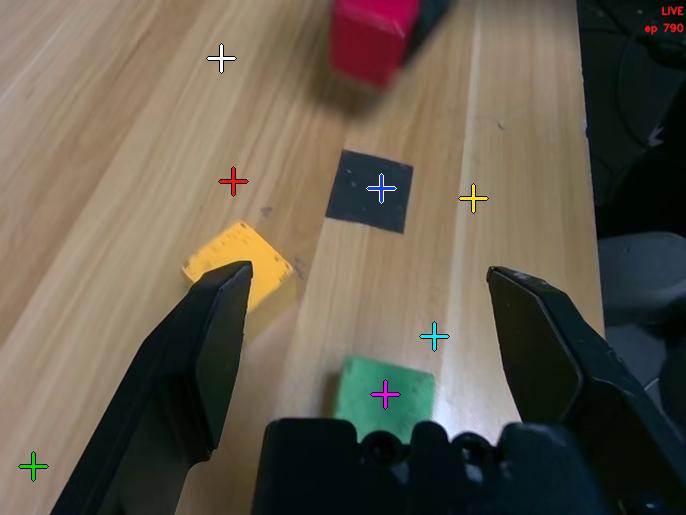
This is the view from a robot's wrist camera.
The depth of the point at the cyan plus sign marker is 22.7cm.
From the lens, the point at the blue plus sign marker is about 26.8cm away.
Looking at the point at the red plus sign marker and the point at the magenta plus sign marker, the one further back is the point at the red plus sign marker.
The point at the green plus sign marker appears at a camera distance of 18.5cm.
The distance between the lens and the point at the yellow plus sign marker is 27.1cm.
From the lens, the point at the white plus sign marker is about 30.9cm away.
